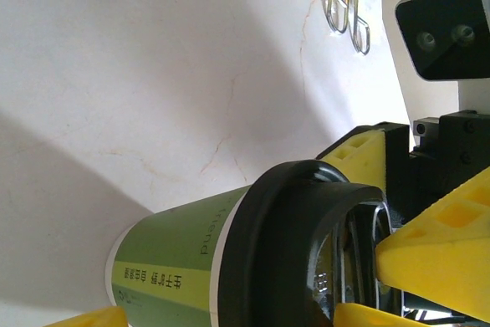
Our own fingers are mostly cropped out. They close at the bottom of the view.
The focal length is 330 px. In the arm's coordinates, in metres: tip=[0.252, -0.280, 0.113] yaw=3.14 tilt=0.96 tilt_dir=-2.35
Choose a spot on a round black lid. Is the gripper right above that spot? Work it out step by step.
Round black lid: at (289, 284)
Where the gripper would land: (228, 322)
Error right in the picture ≈ 0.000 m
Error up in the picture ≈ 0.011 m
Picture right, in the arm's axes = (cos(yaw), sin(yaw)) = (cos(3.14), sin(3.14)) = (-1.000, 0.002)
Picture up, in the arm's axes = (-sin(yaw), cos(yaw)) = (-0.002, -1.000)
Move = error right * picture right + error up * picture up = 0.000 * (-1.000, 0.002) + 0.011 * (-0.002, -1.000) = (0.000, -0.011) m
Goal = tip + move = (0.252, -0.280) + (0.000, -0.011) = (0.252, -0.291) m
Length of the move = sqrt(0.000^2 + (-0.011)^2) = 0.011 m
Lined up (within 0.02 m)? 0.011 < 0.02, so yes
